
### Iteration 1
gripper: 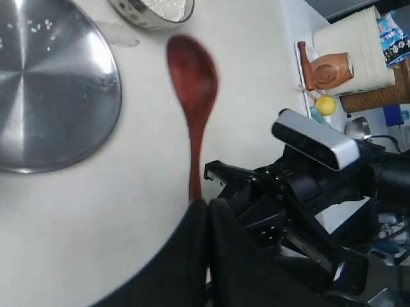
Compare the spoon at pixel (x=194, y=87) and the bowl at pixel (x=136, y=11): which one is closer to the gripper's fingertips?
The bowl.


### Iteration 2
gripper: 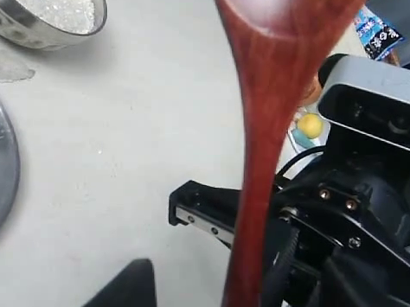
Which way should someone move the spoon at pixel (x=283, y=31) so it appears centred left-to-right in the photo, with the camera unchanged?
Left.

